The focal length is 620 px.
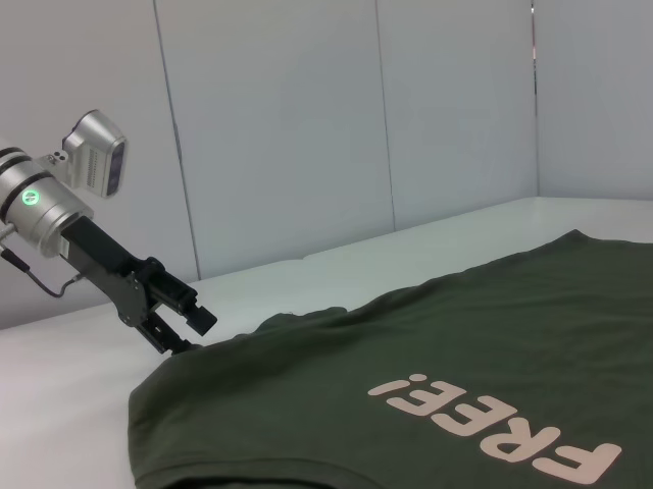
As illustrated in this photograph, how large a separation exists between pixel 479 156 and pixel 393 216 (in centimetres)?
23.8

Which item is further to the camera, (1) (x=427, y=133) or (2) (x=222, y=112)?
(1) (x=427, y=133)

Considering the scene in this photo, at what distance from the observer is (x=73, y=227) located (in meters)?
0.536

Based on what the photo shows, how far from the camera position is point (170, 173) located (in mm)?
894

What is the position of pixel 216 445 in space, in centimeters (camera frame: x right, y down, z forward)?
(-7.5, 12.9, 40.3)

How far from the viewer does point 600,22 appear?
3.713 ft

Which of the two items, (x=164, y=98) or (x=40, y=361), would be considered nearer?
(x=40, y=361)

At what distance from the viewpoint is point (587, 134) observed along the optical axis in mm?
1195

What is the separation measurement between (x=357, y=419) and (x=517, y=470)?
0.379 feet

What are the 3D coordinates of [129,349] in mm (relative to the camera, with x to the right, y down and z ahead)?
(-210, 106, 641)

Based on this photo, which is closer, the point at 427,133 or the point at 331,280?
the point at 331,280

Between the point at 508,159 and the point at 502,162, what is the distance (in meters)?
0.018

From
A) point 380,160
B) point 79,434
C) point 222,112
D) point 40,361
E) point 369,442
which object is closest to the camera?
point 369,442

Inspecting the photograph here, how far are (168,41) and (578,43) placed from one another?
76.3 centimetres

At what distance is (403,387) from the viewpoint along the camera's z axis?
46.5 centimetres

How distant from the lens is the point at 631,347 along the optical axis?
492mm

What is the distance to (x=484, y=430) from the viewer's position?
0.391 meters

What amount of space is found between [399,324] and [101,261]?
28.0cm

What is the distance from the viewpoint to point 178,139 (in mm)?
895

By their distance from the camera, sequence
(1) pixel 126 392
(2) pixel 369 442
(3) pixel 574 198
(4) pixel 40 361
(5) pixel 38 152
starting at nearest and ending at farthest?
(2) pixel 369 442, (1) pixel 126 392, (4) pixel 40 361, (5) pixel 38 152, (3) pixel 574 198

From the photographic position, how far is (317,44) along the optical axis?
1.003 m

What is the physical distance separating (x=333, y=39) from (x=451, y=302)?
0.553m

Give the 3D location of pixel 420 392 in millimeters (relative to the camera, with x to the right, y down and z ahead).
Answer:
(65, 107, 454)
